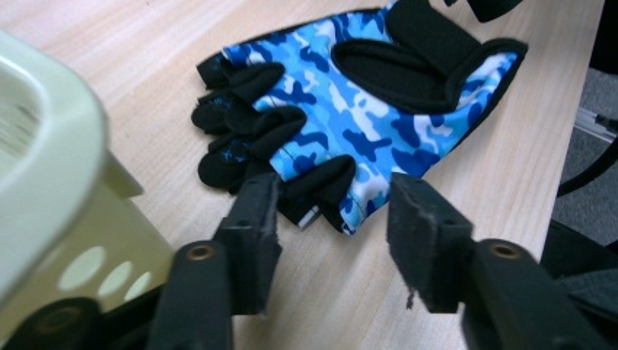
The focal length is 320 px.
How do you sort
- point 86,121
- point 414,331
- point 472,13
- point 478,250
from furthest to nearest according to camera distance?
point 472,13
point 414,331
point 478,250
point 86,121

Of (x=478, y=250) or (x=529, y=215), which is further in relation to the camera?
(x=529, y=215)

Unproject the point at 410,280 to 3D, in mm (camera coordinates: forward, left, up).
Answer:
(82, -26, -27)

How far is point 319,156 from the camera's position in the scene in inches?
4.71

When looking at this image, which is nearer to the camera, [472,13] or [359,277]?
[359,277]

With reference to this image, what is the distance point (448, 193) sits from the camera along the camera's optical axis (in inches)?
5.35

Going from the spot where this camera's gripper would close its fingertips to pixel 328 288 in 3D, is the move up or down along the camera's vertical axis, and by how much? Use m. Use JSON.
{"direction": "down", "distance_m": 0.033}

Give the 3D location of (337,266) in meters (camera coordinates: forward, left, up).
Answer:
(0.118, -0.010, -0.034)

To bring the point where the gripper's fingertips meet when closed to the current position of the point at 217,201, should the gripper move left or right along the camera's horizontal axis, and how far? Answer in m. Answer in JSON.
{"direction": "left", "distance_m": 0.046}

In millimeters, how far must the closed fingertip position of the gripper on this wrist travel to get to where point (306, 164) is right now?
16

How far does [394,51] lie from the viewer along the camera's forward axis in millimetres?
147

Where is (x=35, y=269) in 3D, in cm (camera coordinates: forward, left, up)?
(3.5, 3.0, -1.0)

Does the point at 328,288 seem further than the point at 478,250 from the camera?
Yes

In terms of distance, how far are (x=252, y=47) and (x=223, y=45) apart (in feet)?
0.114

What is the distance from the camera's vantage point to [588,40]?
0.636 feet

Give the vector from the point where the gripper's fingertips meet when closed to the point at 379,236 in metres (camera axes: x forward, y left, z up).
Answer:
(0.011, -0.018, -0.017)

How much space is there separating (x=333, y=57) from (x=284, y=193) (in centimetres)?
7.1

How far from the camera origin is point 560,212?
34.23 inches

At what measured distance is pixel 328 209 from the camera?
117mm

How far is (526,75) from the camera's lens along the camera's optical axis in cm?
17.5

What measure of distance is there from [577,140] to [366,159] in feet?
3.892

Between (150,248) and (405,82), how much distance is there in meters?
0.122

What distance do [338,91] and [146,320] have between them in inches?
4.27

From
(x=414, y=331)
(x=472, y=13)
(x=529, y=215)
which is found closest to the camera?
(x=414, y=331)

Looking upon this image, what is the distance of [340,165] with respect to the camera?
10.7 cm

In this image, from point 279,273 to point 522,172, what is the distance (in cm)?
11.9

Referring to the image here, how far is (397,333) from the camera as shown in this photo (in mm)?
109
